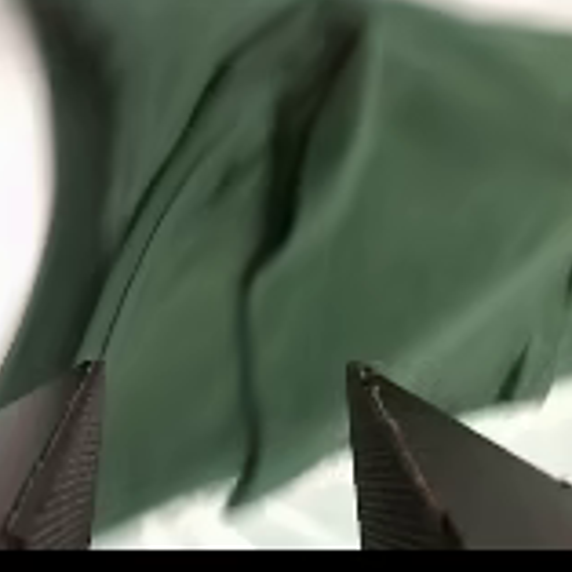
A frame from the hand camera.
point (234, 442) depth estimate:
30.7 cm
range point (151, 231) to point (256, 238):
4.0 cm
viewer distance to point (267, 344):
29.6 cm
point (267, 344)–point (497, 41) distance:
13.4 cm
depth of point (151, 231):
24.7 cm
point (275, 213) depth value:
27.4 cm
